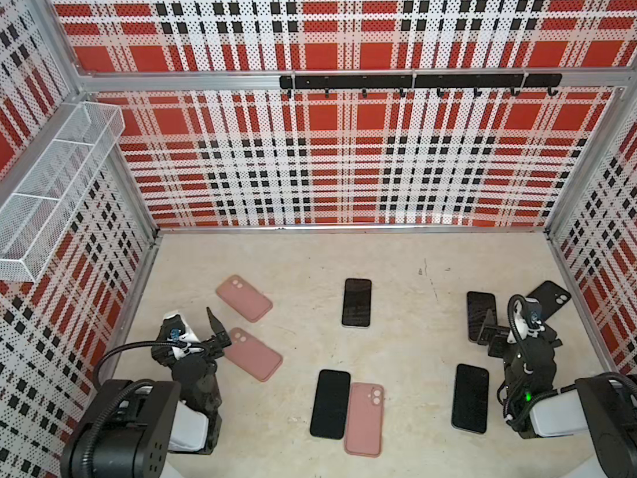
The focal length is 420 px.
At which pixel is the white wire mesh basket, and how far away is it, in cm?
(26, 233), 71.1 cm
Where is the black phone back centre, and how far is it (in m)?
(357, 296), 1.077 m
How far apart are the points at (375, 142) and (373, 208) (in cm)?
23.2
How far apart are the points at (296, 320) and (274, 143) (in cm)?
44.6
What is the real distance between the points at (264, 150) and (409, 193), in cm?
42.0
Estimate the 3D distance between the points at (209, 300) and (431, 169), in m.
0.677
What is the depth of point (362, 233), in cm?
124.6
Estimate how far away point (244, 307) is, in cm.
108.0
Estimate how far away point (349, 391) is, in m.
0.916
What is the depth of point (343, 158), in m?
1.108
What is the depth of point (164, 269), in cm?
115.7
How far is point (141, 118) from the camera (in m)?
1.000
